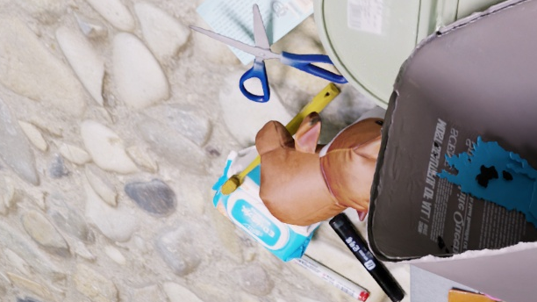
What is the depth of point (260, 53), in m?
0.778
